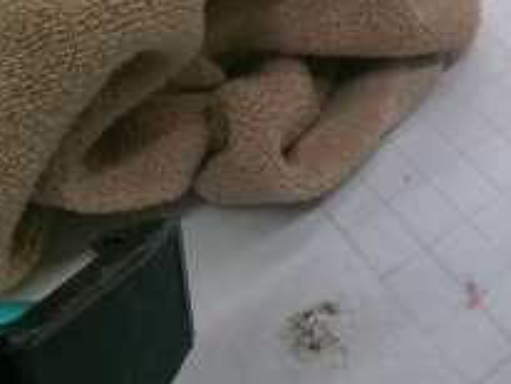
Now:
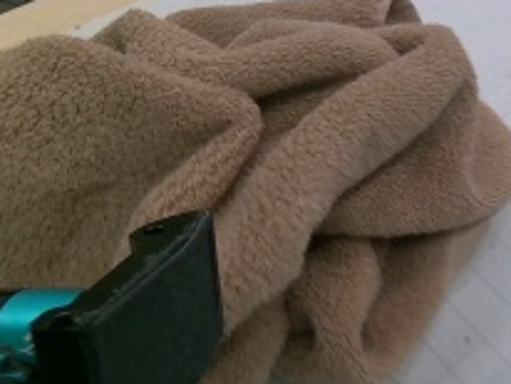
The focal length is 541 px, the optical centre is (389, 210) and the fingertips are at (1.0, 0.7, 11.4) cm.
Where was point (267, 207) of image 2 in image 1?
out of view
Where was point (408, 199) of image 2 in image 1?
[343, 12]
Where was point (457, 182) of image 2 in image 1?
out of view
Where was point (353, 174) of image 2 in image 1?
out of view
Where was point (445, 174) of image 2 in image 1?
out of view
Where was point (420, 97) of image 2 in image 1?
out of view
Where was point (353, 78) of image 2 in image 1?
out of view
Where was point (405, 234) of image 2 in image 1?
[341, 52]
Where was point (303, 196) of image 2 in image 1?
out of view
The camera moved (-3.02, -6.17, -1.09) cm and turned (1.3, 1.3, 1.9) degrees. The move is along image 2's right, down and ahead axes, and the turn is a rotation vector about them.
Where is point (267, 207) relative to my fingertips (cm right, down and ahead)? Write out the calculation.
In image 1: out of view, so can't triangulate
Depth by eye ≈ 15.9 cm
Right of the camera = (x - centre x) · depth / focal length = (267 - 389) · 15.9 / 541 = -3.6 cm
Down from the camera = (y - centre y) · depth / focal length = (207 - 210) · 15.9 / 541 = -0.1 cm
Offset = (right, down, depth) - fingertips = (-3.6, -0.1, 15.9) - (1.0, 0.7, 11.4) = (-4.6, -0.8, 4.5) cm
If I closed now, would that point be between the fingertips? no
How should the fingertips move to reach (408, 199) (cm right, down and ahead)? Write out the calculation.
In image 1: (343, 12)
Lens distortion: small
With the camera's turn undone = (343, 12) rotated by (-1.3, -1.3, -1.9) degrees = (325, 27)
Shift in y = 27 - 199 = -172 px
Pixels from centre = 27 - 210 = -183 px
Depth = (focal length · move down - pixels from centre · move ahead) / shift = (541 · (-6.17) - (-183) · (-1.09)) / (-172) = (-3337.97 - 199.47) / (-172) = -3537.44 / (-172) = 20.6 cm
Right of the camera = (x - centre x) · depth / focal length = (408 - 389) · 20.6 / 541 = 0.7 cm
Down from the camera = (y - centre y) · depth / focal length = (199 - 210) · 20.6 / 541 = -0.4 cm
Offset = (right, down, depth) - fingertips = (0.7, -0.4, 20.6) - (1.0, 0.7, 11.4) = (-0.3, -1.1, 9.2) cm
If I closed now, would that point be between the fingertips? no
